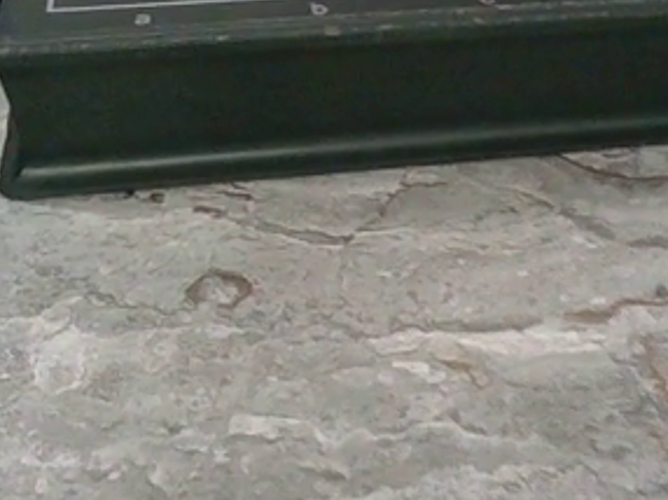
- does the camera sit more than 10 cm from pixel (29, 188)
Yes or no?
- Yes.
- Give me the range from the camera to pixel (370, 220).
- About 22.4 cm.
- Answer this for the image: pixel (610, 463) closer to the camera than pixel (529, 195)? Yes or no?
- Yes.
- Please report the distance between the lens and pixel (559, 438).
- About 18.5 cm.
